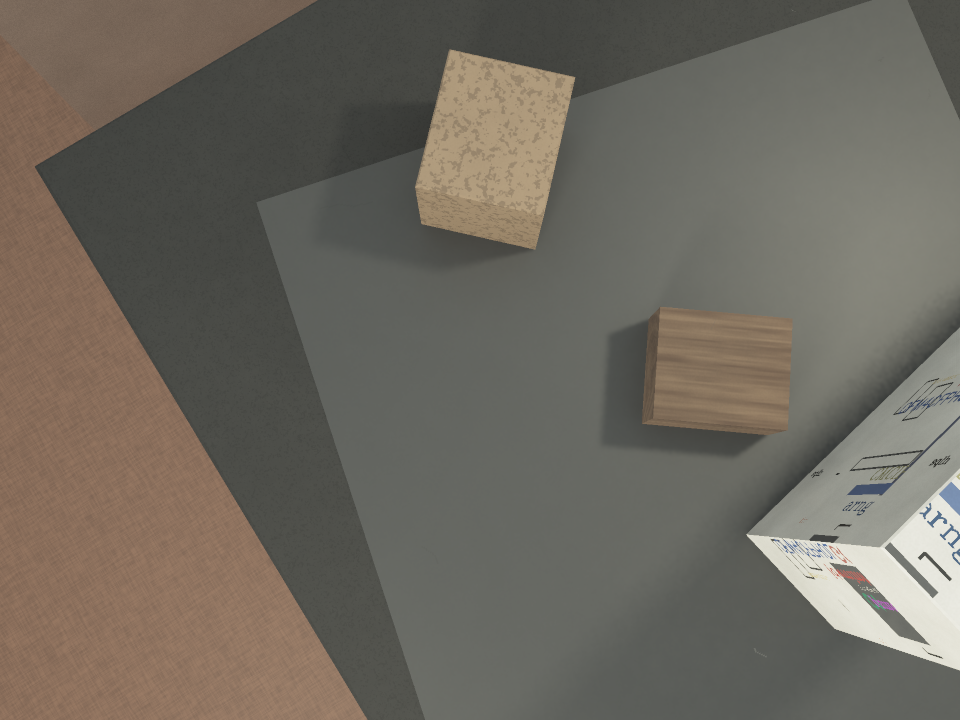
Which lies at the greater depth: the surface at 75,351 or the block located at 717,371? The surface at 75,351.
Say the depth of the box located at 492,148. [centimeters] Roughly 44.9 centimeters.
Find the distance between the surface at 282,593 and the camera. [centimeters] Roughly 138.0 centimeters.
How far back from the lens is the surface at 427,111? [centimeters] Roughly 51.5 centimeters.
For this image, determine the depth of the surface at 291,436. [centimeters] Roughly 49.0 centimeters.
